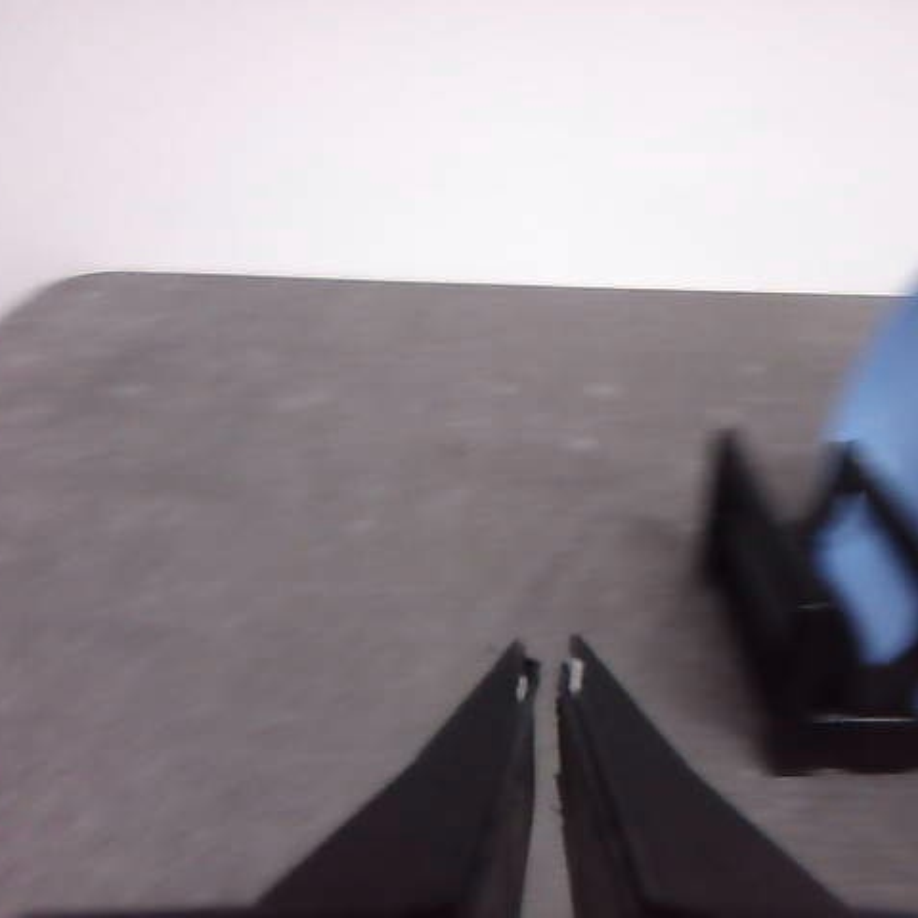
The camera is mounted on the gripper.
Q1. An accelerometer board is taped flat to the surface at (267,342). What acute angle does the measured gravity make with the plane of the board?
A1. 90 degrees

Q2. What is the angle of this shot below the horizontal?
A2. 31 degrees

